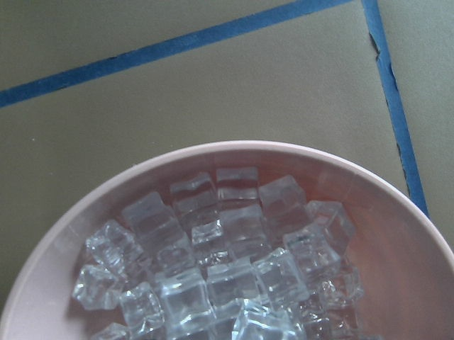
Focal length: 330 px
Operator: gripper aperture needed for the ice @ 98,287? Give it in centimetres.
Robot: 2 cm
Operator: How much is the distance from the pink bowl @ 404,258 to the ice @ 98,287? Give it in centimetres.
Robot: 16 cm
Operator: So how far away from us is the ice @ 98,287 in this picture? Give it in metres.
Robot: 0.17 m
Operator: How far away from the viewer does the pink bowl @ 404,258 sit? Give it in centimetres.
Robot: 16 cm
